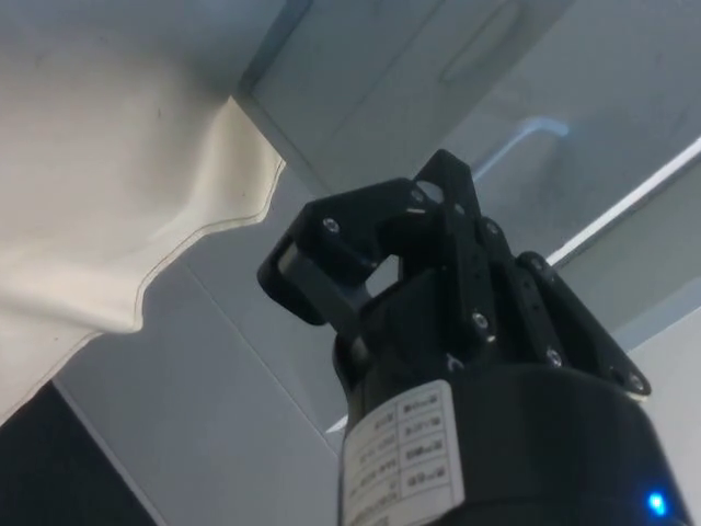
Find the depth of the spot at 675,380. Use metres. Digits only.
1.285

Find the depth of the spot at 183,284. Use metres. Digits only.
1.503

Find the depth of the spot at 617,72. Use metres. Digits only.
0.247

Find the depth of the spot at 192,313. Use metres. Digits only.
1.496

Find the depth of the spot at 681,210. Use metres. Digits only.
0.405

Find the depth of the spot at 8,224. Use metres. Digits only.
0.494

